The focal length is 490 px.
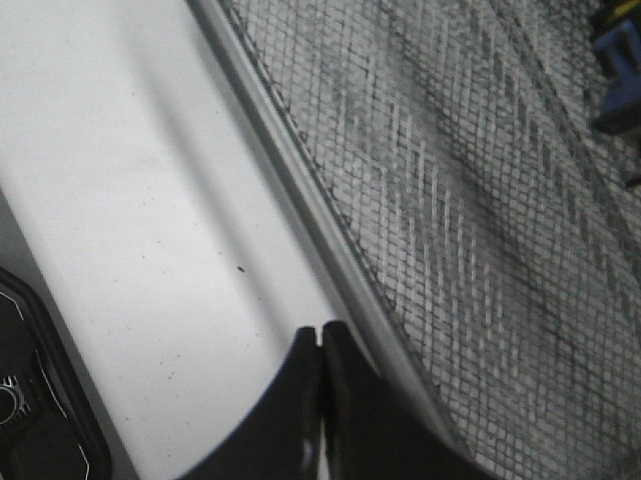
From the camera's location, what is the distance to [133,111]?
19.2 centimetres

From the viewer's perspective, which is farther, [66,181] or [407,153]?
[407,153]

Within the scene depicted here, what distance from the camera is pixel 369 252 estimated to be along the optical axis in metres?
0.200

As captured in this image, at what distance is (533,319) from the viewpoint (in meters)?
0.208

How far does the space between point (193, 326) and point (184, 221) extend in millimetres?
40

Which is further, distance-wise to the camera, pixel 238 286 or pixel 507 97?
pixel 507 97

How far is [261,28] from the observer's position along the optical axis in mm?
210

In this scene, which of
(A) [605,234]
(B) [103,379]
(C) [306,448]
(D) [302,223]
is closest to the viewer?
(C) [306,448]

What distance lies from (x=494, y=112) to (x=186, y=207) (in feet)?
0.454

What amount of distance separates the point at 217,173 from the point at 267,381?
0.083 metres

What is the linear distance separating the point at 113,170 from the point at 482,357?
0.534 feet

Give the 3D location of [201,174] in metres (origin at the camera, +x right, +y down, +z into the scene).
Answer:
(-0.045, -0.021, 0.194)

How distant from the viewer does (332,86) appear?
20.8 centimetres

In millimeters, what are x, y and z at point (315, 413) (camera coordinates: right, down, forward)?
(0, 29, 77)

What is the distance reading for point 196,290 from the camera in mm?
186

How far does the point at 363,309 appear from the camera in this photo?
0.647 ft

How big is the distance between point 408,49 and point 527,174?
7.6 cm

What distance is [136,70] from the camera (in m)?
0.195

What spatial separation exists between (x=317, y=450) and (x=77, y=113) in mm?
167

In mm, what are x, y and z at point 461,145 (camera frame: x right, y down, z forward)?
(62, -36, 215)

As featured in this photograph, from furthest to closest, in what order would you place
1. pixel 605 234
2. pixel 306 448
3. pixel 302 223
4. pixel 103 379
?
pixel 605 234 > pixel 302 223 > pixel 103 379 > pixel 306 448

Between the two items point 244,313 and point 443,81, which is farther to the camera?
point 443,81

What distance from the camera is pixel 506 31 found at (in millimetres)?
224
